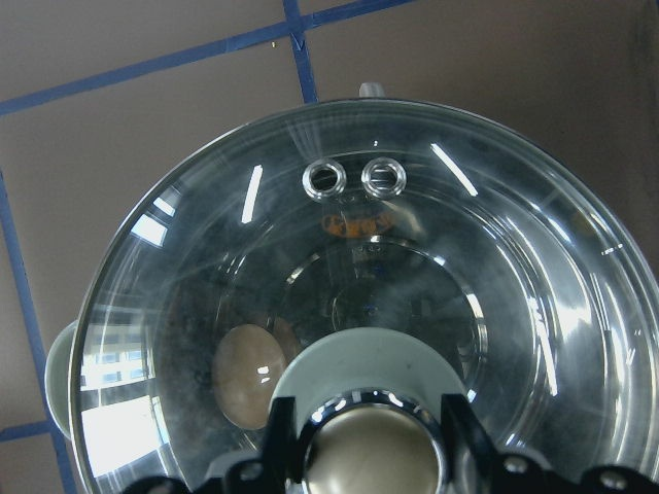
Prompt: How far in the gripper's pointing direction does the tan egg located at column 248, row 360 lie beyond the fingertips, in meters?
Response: 0.110 m

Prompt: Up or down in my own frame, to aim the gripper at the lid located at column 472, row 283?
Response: up

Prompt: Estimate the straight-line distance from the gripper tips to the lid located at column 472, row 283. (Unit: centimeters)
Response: 13.4 cm

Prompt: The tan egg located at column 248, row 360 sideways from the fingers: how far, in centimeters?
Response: 6.0 cm left

